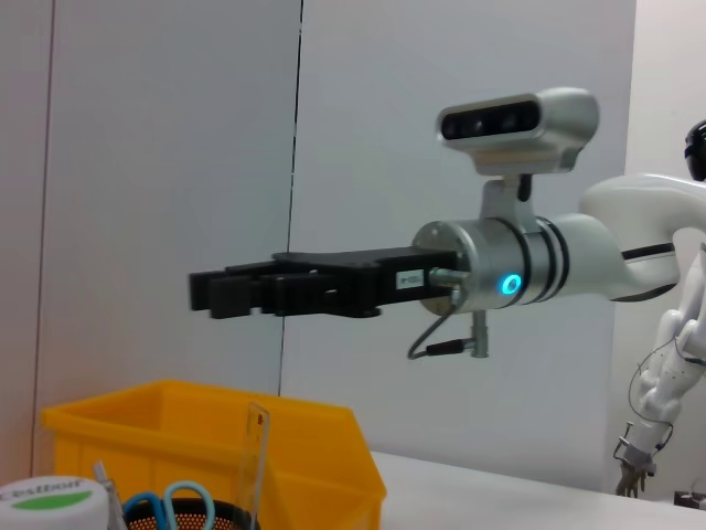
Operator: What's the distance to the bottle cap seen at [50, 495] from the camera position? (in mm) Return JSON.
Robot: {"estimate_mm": 184}
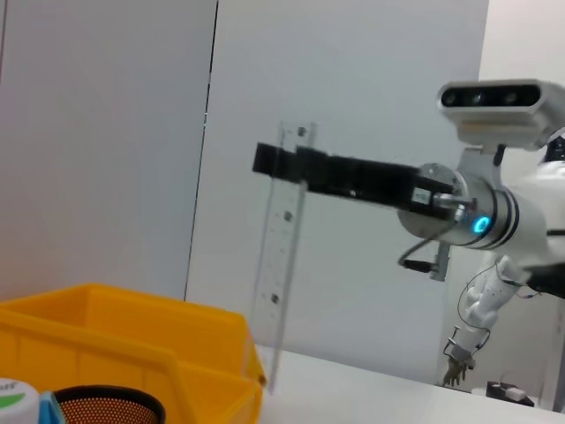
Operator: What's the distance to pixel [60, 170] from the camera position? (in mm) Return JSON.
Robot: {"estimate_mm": 560}
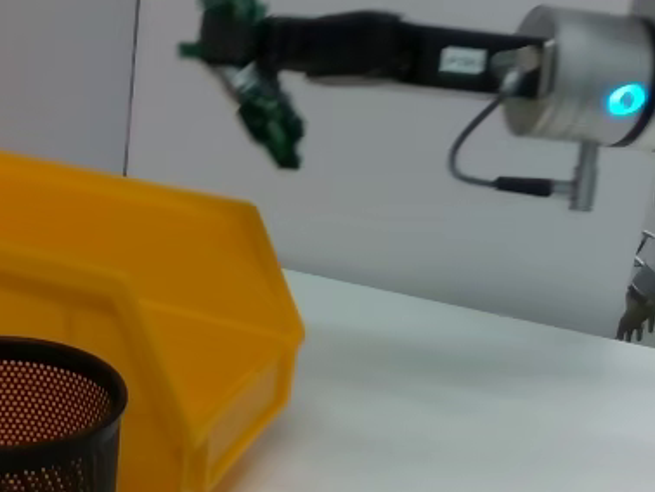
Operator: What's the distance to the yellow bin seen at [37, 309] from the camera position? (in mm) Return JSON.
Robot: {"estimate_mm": 407}
